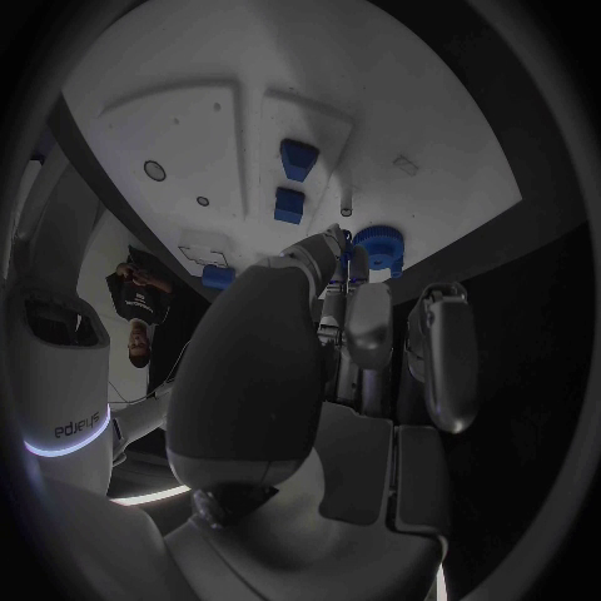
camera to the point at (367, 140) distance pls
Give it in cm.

8.5 cm

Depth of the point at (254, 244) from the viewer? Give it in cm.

21.5 cm

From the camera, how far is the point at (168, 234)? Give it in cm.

19.9 cm

